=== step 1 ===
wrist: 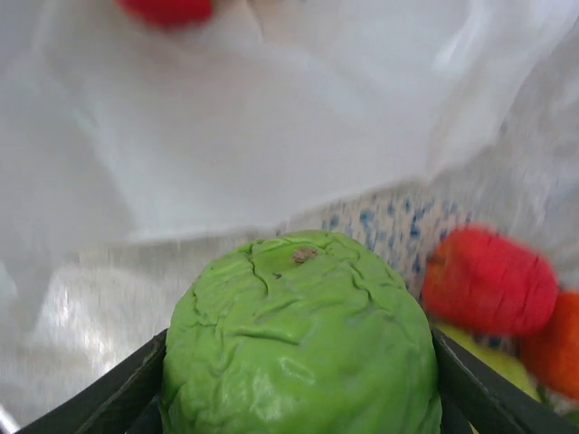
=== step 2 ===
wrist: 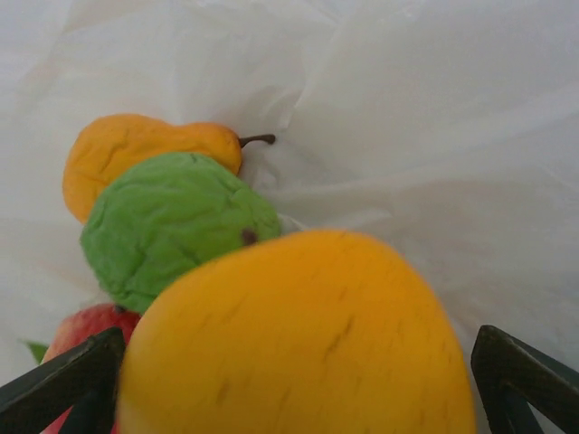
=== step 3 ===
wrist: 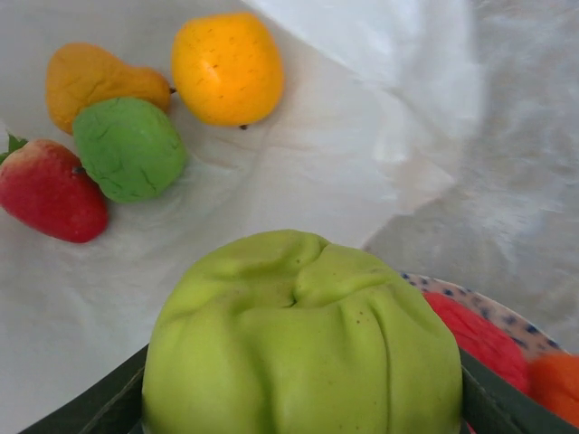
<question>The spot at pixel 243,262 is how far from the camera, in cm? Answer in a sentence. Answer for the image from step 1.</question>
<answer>From the look of it, the spot at pixel 243,262 is 9.1 cm from the camera.</answer>
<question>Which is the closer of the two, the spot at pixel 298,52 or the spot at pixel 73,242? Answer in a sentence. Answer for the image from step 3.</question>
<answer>Of the spot at pixel 298,52 and the spot at pixel 73,242, nearest the camera position is the spot at pixel 73,242.</answer>
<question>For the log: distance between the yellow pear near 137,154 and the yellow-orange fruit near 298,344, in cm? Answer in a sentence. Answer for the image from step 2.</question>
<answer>The yellow pear near 137,154 and the yellow-orange fruit near 298,344 sit about 10.3 cm from each other.</answer>
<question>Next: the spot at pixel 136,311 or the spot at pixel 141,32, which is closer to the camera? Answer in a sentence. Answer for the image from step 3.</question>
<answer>Of the spot at pixel 136,311 and the spot at pixel 141,32, the camera is closer to the spot at pixel 136,311.</answer>
